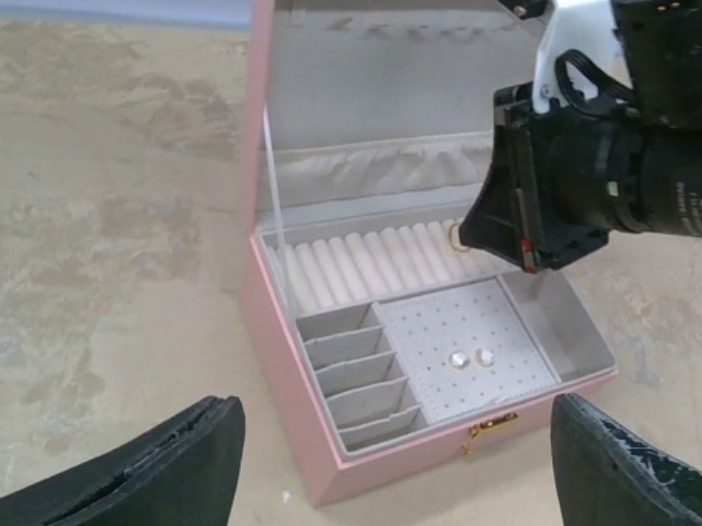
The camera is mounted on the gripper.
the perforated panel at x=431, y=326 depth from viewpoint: 18.0 inches
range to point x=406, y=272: 19.3 inches
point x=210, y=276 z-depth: 20.7 inches
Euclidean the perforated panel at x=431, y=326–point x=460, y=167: 5.4 inches
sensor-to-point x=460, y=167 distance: 20.4 inches
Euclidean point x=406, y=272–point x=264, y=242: 4.1 inches
